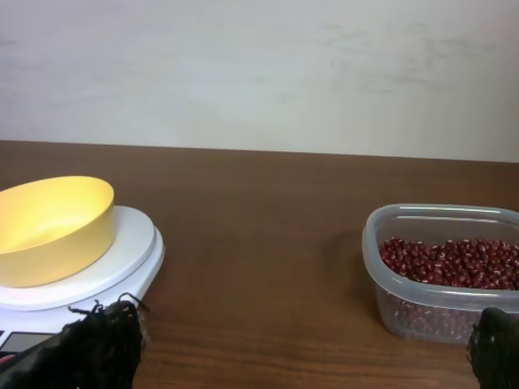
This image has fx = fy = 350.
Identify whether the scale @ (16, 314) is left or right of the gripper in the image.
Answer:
Left, I think.
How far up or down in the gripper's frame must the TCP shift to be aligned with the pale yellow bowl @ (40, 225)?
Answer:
Shift 9.8 cm down.
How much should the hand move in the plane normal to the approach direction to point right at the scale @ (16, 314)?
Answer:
Go 23.2 cm left and 12.9 cm down.
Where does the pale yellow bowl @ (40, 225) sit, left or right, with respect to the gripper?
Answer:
Pretty sure it's left.
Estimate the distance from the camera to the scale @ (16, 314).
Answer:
It's about 27.3 cm away.
